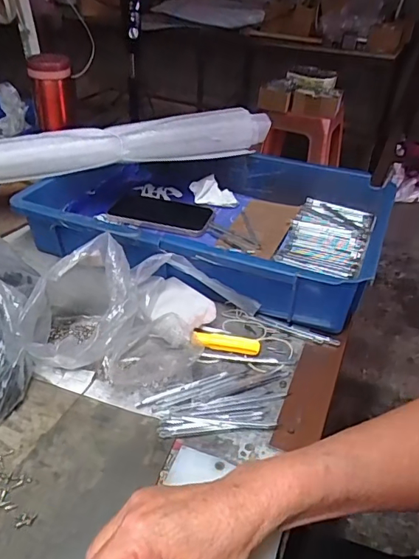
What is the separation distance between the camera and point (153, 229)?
65.6 centimetres

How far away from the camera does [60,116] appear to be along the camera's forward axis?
715 mm

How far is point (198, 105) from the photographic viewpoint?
7.945ft

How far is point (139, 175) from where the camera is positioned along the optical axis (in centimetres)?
77.2

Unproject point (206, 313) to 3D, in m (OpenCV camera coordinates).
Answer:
(-0.003, 0.035, 0.488)

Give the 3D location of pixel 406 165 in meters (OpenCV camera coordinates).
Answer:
(0.750, -0.435, 1.830)

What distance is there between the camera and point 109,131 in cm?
62.0

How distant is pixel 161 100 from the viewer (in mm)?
2339

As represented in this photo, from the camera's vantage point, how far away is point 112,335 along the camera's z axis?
0.442m

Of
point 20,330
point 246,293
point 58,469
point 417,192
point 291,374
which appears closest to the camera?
point 58,469

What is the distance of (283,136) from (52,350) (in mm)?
1344

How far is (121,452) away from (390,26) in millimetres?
1571

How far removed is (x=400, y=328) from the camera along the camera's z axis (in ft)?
4.543

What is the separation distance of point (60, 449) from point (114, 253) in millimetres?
180

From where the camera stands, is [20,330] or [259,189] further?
[259,189]

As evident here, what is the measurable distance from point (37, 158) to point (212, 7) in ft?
4.280

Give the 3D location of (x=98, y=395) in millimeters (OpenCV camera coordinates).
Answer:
(-101, 106, 432)

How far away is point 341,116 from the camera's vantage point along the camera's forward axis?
4.967ft

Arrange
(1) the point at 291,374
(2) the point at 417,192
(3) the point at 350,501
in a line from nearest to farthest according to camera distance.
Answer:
(3) the point at 350,501 → (1) the point at 291,374 → (2) the point at 417,192

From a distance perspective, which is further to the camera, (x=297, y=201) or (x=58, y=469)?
(x=297, y=201)

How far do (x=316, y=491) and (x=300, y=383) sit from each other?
0.541 ft

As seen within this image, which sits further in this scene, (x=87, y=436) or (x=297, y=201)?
(x=297, y=201)

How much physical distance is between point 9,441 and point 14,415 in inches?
0.97
